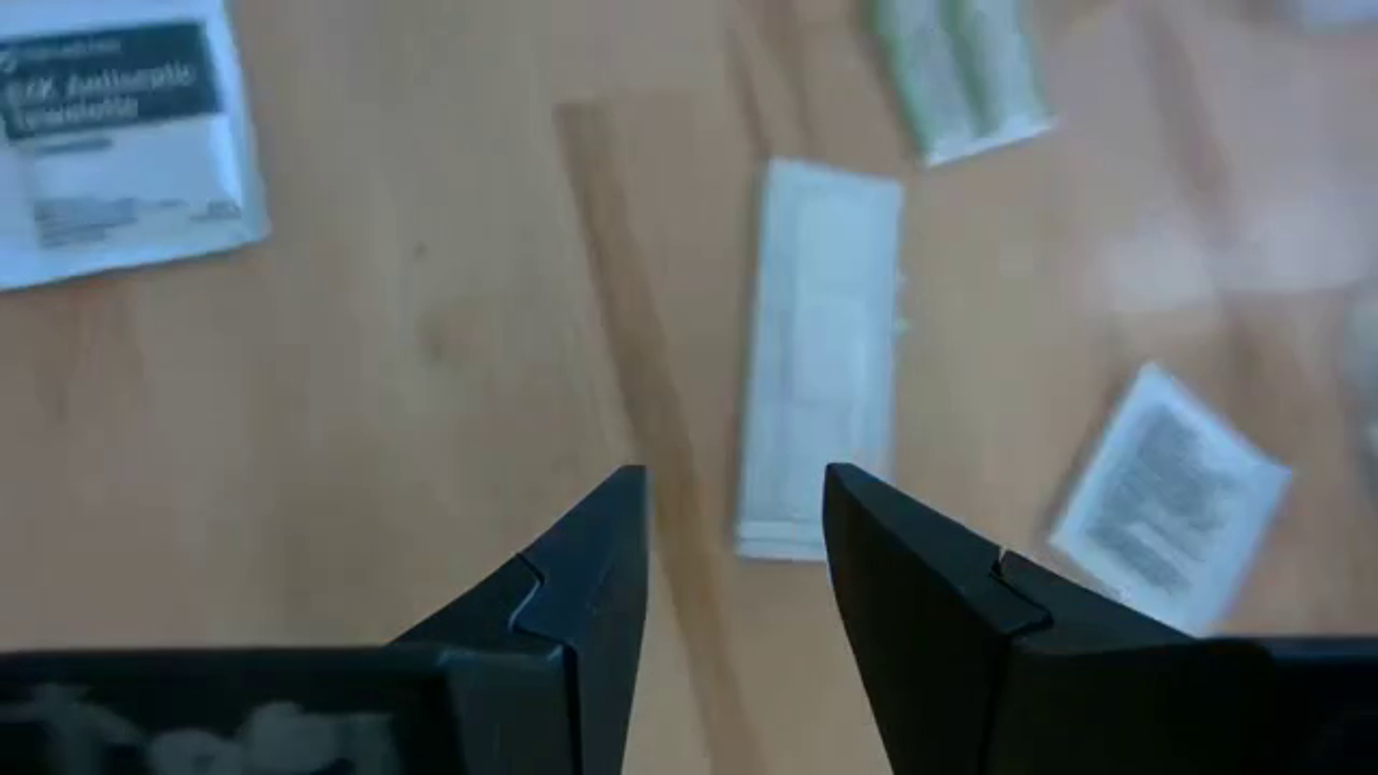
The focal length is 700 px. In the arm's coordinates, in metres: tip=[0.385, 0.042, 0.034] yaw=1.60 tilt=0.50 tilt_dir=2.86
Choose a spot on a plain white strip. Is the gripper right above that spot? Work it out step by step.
Plain white strip: pixel (819, 354)
Spot straight below the gripper: (700, 491)
Offset right in the image ≈ 0.028 m
Offset up in the image ≈ 0.030 m
Image right, in the arm's axes = (cos(yaw), sin(yaw)) = (cos(1.60), sin(1.60)) = (-0.029, 1.000)
Image up, in the arm's axes = (-sin(yaw), cos(yaw)) = (-1.000, -0.029)
Move = offset right × image right + offset up × image up = 0.028 × (-0.029, 1.000) + 0.030 × (-1.000, -0.029) = (-0.031, 0.027) m
New position = tip + move = (0.385, 0.042) + (-0.031, 0.027) = (0.354, 0.069) m
Distance to move = √((-0.031)² + 0.027²) = 0.041 m
Lined up (within 0.02 m)? 0.041 ≥ 0.02, so no
